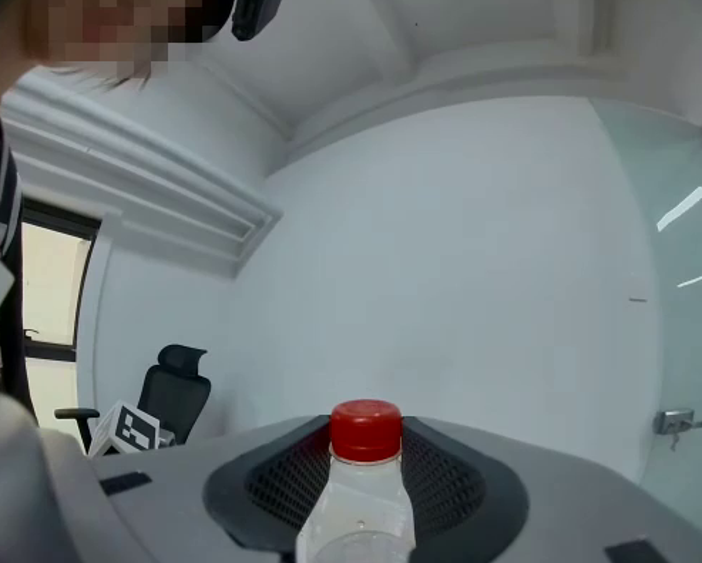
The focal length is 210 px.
Checking: how far is the spot at 225,257 from my camera right now? Reply in plain English.
=> 1.60 m.
Checking: how far is the spot at 328,197 from my camera right now? Reply in plain English.
=> 1.25 m.
Checking: how far is the spot at 393,110 from my camera right now? Reply in plain English.
=> 1.40 m.
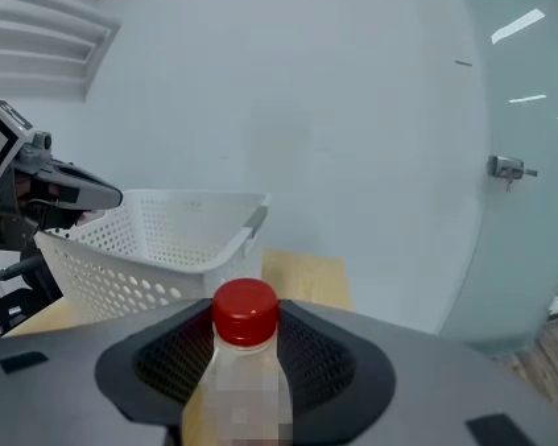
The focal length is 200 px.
Checking: how far is the spot at 174,160 from my camera right now? Reply in plain English.
=> 0.93 m.
Checking: how far is the spot at 406,136 from my camera right now? Reply in plain English.
=> 0.67 m.
Checking: how far is the spot at 358,251 from my camera right now? Reply in plain English.
=> 0.87 m.
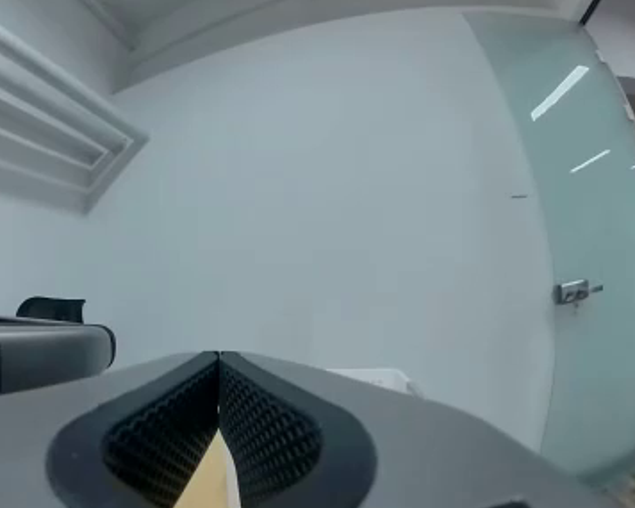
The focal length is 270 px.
Checking: how far is the spot at 145,129 from my camera right now? Reply in plain English.
=> 1.25 m.
Checking: how far is the spot at 143,147 from my camera right now? Reply in plain English.
=> 1.25 m.
Checking: how far is the spot at 38,65 from my camera right now? Reply in plain English.
=> 0.50 m.
